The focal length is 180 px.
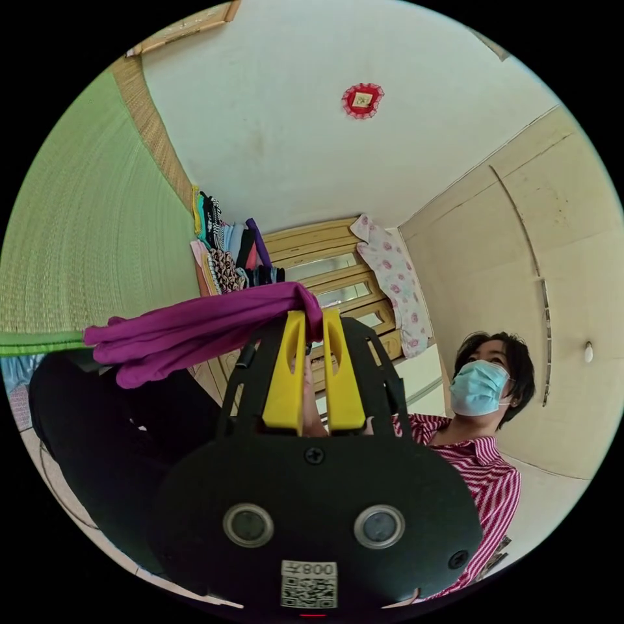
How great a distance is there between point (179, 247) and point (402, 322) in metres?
2.360

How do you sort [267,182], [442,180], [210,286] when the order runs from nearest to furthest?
[210,286] → [267,182] → [442,180]

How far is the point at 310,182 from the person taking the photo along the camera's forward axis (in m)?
1.441

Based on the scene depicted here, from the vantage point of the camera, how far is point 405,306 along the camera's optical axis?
2188 millimetres

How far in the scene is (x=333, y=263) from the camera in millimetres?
2248

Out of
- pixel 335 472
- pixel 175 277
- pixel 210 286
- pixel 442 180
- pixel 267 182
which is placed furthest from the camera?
pixel 442 180

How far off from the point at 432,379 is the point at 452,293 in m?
1.427

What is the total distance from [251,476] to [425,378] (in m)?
2.995

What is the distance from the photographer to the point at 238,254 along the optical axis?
1478mm

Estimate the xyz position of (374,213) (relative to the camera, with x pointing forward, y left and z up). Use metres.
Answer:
(2.377, -0.900, 1.550)

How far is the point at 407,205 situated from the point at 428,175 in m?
0.739

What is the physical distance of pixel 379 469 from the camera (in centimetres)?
4.2

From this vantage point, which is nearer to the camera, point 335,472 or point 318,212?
point 335,472

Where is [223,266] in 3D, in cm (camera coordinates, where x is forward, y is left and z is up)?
(92.4, 50.5, 28.8)

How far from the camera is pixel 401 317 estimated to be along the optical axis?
85.69 inches

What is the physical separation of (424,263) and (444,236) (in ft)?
2.177

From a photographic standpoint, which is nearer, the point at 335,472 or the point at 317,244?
the point at 335,472

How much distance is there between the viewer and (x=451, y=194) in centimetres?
185.8

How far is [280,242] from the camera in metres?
2.085

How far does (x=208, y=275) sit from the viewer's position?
0.897 meters

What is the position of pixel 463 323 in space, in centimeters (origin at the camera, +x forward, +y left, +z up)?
(236.8, -242.1, -9.1)

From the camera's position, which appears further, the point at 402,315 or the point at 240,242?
the point at 402,315

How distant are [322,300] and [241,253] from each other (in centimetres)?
105.2
